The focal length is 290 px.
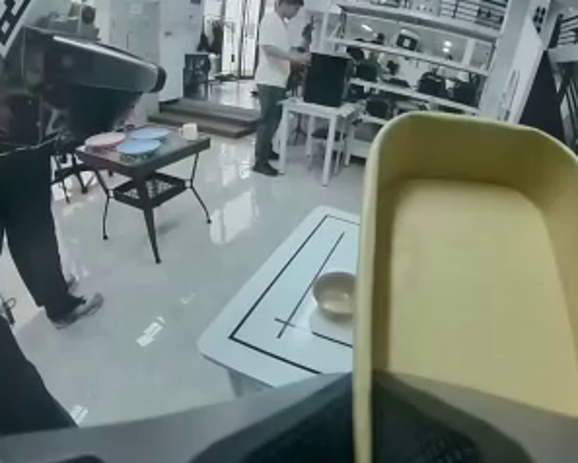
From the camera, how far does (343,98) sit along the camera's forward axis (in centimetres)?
274.5

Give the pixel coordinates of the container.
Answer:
(506, 273)

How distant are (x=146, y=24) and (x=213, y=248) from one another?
417.8cm

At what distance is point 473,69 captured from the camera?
2.410 metres

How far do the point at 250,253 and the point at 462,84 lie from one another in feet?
9.043

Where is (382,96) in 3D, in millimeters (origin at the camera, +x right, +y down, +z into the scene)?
(1030, -1594, 3107)

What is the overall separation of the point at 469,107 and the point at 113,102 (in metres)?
3.359

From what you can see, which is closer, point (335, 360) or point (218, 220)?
point (335, 360)

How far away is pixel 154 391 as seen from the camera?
1216 mm

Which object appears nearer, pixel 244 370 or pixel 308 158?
pixel 244 370

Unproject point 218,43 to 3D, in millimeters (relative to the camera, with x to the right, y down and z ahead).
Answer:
(-1685, -4031, 5903)

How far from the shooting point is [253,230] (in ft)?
7.423

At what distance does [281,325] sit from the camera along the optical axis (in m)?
0.555

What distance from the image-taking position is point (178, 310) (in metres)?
1.604

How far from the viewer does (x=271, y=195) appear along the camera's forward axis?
9.001ft

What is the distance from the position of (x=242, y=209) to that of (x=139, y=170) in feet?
3.491

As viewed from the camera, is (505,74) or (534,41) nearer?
(505,74)

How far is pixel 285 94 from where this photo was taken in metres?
2.812
